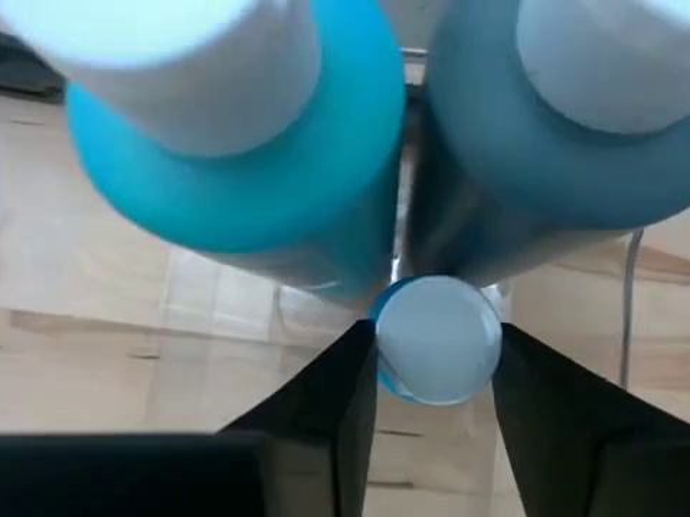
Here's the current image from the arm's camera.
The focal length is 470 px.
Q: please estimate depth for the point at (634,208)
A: About 6.1 cm.
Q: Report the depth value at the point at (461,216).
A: About 8.5 cm.
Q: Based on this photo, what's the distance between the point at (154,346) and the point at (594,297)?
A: About 19.2 cm.
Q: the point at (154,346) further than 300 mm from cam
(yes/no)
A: No.
